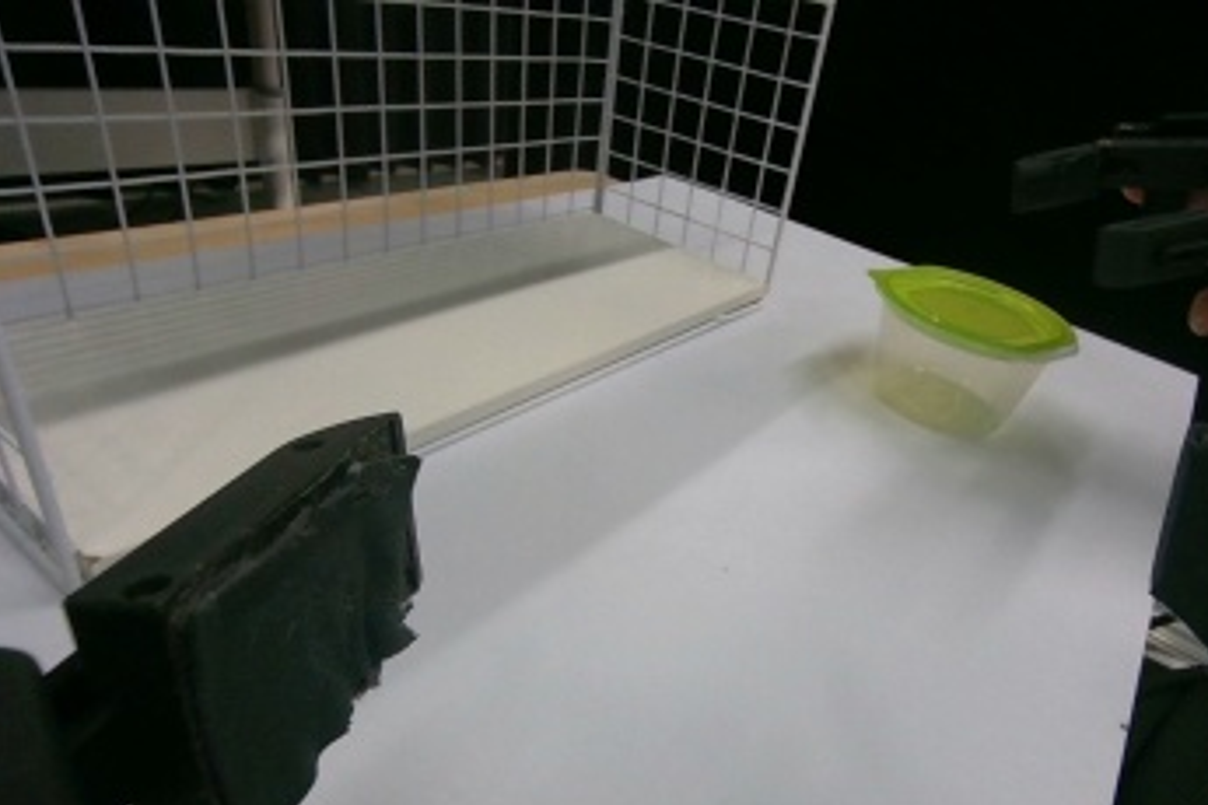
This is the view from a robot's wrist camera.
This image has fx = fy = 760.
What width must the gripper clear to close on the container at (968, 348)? 0.102 m
